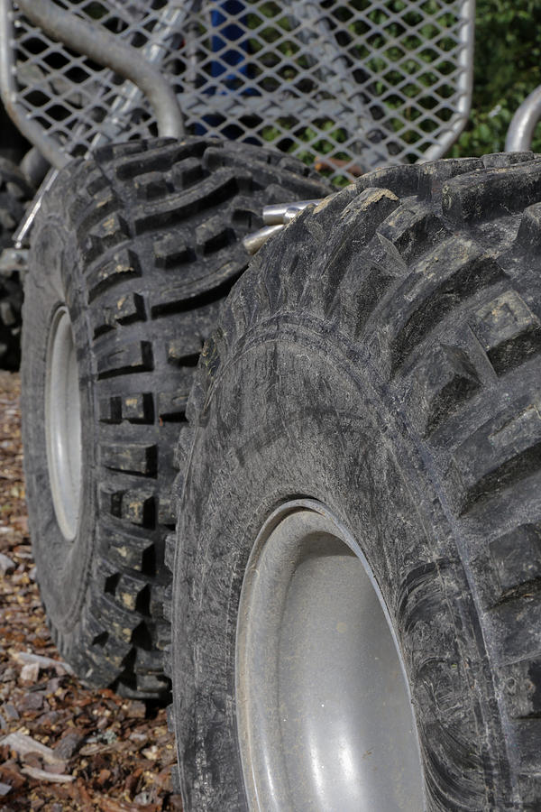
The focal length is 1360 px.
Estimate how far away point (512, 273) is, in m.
0.82
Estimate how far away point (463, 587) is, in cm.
79.9
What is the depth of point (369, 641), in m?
0.99
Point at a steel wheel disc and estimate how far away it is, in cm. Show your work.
Pixel: (63, 423)
Endpoints: (59, 308), (68, 540)
Apparent size = sqrt((68 - 59)^2 + (540 - 308)^2) = 232 px
Physical size: about 26.6 cm
Distance = focal length * physical size / apparent size = 1360 * 26.6 / 232 = 155.9 cm
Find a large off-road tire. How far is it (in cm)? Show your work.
Pixel: (125, 378)
Endpoints: (76, 671), (166, 143)
Apparent size = sqrt((166 - 76)^2 + (671 - 143)^2) = 536 px
Physical size: about 49.7 cm
Distance = focal length * physical size / apparent size = 1360 * 49.7 / 536 = 126.1 cm
